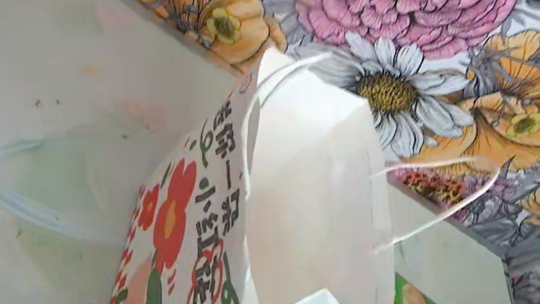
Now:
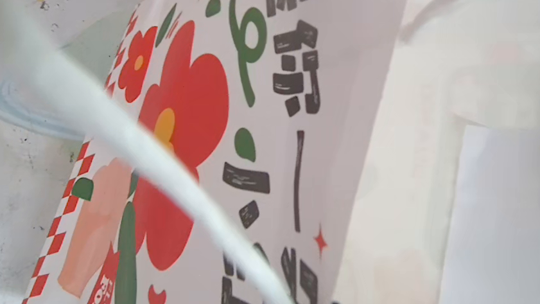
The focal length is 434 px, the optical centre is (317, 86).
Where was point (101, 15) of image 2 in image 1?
[81, 122]
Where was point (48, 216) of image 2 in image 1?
out of view
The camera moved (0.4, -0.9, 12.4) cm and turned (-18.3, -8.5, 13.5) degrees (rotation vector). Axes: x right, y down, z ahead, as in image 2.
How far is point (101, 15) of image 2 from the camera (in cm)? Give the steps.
Same point in image 1: (81, 122)
Lens distortion: small
Corrected for the turn = (81, 122) rotated by (18.3, 8.5, -13.5) degrees = (155, 29)
Shift in x = 155 - 101 = 54 px
Pixels from centre = 155 - 317 = -162 px
Depth = (focal length · move right - pixels from centre · move ahead) / shift = (434 · 0.4 - (-162) · 12.4) / 54 = (173.6 - (-2008.8)) / 54 = 2182.4 / 54 = 40.4 cm
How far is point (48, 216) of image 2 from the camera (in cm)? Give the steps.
Same point in image 1: out of view, so can't triangulate
Depth ≈ 32.2 cm
